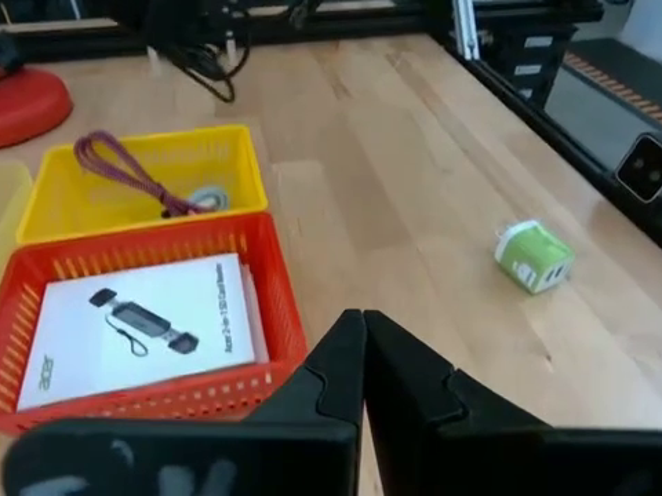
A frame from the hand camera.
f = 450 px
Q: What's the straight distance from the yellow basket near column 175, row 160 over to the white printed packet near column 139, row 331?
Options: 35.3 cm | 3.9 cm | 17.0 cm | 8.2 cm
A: 17.0 cm
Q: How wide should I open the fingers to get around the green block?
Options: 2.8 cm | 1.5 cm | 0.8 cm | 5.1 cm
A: 5.1 cm
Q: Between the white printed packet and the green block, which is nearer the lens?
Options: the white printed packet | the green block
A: the white printed packet
